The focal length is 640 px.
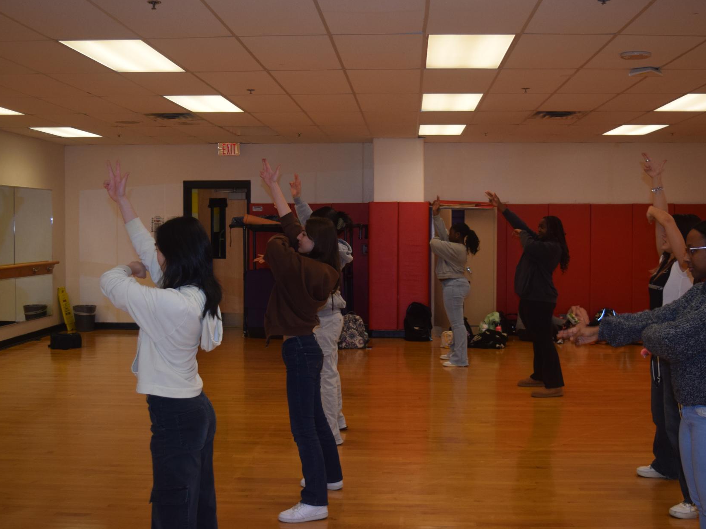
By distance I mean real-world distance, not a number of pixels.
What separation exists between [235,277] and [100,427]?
5.93 meters

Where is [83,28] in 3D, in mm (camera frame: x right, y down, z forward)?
(-1974, -1733, 4682)

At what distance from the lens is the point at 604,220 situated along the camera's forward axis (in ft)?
34.2

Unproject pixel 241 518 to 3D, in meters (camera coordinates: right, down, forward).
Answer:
(-0.62, 1.42, 3.59)

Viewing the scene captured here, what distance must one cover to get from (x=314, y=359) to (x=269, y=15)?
245cm

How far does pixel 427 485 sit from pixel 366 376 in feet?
10.3

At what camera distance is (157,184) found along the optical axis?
35.9 ft

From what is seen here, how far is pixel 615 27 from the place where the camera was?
14.9ft

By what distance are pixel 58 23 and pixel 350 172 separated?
6.58m

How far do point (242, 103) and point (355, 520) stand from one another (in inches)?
204

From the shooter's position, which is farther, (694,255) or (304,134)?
(304,134)

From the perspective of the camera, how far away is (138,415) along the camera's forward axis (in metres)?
5.68

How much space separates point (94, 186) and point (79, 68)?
219 inches

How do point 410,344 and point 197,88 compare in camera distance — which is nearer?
point 197,88

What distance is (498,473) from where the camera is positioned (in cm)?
429

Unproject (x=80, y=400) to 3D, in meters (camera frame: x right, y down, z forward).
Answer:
(-2.62, 1.31, 6.19)

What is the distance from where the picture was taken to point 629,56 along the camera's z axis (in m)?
5.22

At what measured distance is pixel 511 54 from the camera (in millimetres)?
5293

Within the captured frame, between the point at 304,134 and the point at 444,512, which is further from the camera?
the point at 304,134

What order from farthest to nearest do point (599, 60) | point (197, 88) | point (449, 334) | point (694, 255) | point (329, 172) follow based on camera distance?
point (329, 172) > point (449, 334) > point (197, 88) > point (599, 60) > point (694, 255)

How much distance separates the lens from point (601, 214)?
1043 cm

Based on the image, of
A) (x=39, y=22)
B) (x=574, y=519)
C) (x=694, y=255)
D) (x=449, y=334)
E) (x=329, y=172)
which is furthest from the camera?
(x=329, y=172)

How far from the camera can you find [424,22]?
4.50m
